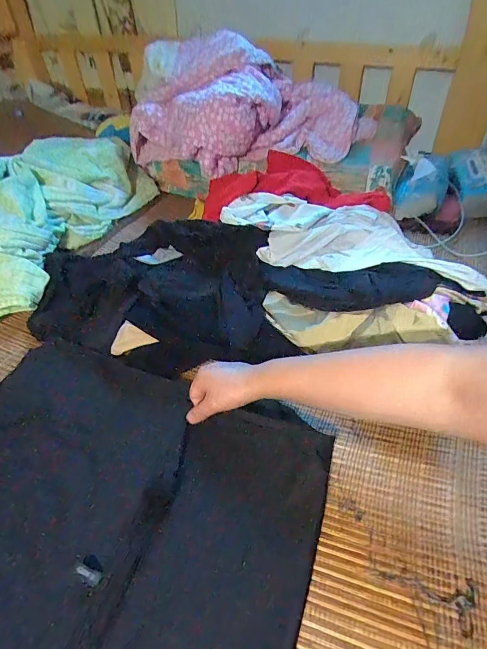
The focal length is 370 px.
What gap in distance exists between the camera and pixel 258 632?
310mm

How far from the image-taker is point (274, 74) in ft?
2.715

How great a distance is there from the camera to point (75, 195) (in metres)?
0.796

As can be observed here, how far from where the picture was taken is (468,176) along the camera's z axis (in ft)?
2.528

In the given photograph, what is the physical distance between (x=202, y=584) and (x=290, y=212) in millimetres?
547

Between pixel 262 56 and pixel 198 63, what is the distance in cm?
14.1

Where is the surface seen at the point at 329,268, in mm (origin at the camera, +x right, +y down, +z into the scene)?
(133, -86, 572)

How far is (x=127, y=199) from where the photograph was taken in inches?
34.50

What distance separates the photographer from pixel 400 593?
12.56 inches

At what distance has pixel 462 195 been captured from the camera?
2.519 ft

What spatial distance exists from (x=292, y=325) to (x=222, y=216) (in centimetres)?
24.1

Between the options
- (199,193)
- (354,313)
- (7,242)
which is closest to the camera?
(354,313)

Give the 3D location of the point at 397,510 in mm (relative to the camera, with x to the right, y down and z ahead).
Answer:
(163, 196, 375)

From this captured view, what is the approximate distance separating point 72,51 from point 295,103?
81.9cm

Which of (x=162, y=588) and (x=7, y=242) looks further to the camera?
(x=7, y=242)

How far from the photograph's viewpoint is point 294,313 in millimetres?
531

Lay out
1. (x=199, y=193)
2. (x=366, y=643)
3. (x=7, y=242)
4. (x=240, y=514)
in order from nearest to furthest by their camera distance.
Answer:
(x=366, y=643), (x=240, y=514), (x=7, y=242), (x=199, y=193)

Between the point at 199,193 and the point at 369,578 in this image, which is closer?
the point at 369,578

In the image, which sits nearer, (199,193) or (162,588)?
(162,588)

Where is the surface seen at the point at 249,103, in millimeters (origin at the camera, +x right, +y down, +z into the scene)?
(14, -448, 776)

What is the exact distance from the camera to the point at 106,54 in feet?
3.881

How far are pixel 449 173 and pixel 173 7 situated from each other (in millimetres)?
795

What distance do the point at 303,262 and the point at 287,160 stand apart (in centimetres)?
32.9
